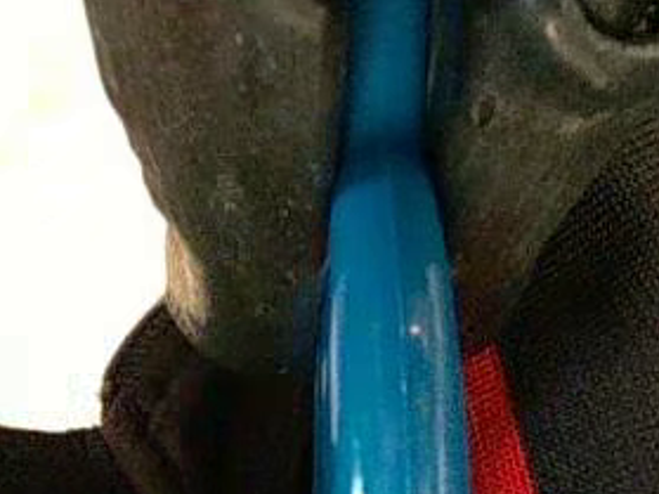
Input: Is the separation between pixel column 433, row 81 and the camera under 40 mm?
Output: no
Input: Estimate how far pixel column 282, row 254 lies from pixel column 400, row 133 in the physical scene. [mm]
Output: 15 mm
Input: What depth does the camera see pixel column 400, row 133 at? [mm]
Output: 64 mm
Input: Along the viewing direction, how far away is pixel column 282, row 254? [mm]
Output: 73 mm
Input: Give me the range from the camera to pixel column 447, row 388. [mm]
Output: 61 mm
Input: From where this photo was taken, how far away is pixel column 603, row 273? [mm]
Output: 96 mm
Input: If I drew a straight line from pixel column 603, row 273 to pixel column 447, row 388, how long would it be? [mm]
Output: 41 mm
